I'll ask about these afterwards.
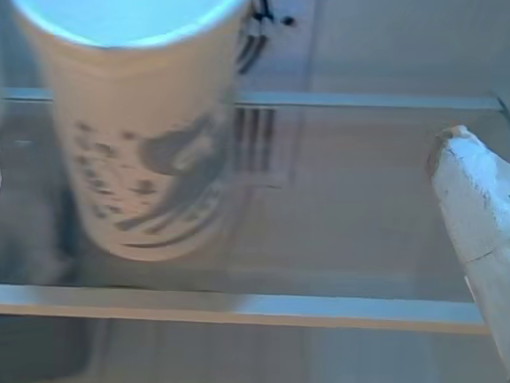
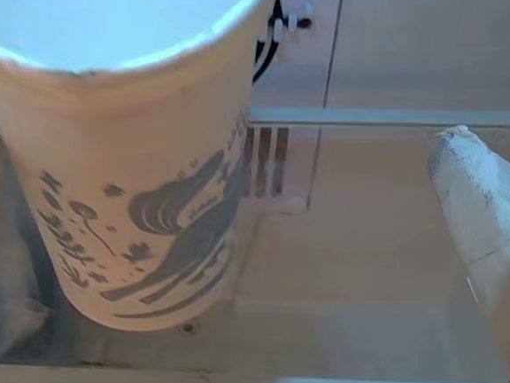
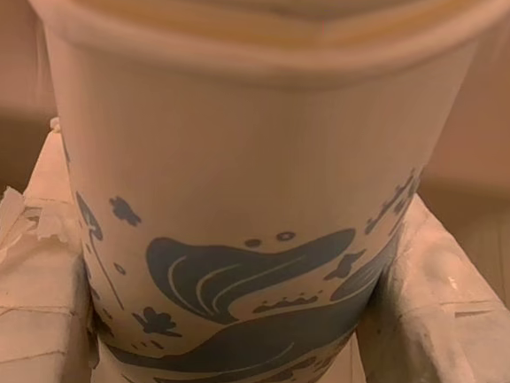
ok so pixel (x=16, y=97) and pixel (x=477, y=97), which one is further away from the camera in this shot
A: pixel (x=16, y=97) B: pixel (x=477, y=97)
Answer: B
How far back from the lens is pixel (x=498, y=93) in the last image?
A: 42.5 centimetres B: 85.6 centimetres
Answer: B
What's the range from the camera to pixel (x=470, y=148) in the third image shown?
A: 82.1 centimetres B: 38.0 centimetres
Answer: A
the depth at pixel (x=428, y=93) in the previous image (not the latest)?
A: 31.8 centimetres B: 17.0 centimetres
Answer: A
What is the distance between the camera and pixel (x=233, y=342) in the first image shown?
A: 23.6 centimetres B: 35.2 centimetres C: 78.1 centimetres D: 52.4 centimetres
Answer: B
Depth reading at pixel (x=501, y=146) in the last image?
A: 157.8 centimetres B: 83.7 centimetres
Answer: B
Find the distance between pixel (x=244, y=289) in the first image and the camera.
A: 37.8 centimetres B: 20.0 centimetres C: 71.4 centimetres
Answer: A
